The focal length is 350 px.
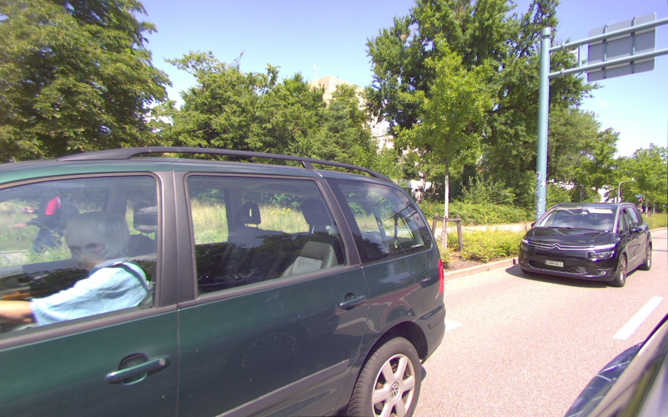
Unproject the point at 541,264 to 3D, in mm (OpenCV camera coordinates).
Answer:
(4278, 1173, 6972)

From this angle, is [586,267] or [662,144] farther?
[662,144]

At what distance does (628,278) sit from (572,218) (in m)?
2.11

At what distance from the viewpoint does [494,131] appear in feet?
88.5

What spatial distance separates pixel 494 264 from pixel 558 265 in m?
1.71

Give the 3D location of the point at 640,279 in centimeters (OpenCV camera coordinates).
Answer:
(647, 151, 718)

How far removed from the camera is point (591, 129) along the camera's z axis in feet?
123

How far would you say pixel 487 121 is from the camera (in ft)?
77.5

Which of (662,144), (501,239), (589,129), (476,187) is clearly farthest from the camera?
(662,144)

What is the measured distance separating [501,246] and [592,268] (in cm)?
317

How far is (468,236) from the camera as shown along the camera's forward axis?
9.88 metres

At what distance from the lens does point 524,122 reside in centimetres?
2290

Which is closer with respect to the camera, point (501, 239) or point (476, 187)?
point (501, 239)

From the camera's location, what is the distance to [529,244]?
748 cm

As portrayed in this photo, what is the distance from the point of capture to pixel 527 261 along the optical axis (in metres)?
7.35

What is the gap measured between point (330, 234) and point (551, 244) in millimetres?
5537

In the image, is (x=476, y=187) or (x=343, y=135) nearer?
(x=343, y=135)

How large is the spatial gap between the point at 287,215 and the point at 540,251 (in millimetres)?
6953

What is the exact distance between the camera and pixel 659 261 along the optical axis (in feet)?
31.4

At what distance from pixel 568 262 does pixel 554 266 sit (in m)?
0.42

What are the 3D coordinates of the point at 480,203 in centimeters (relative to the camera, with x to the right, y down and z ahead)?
(943, -9, 2156)

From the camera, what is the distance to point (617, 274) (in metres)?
6.36

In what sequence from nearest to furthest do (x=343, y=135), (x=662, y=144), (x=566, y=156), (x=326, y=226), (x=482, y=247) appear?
(x=326, y=226), (x=482, y=247), (x=343, y=135), (x=566, y=156), (x=662, y=144)
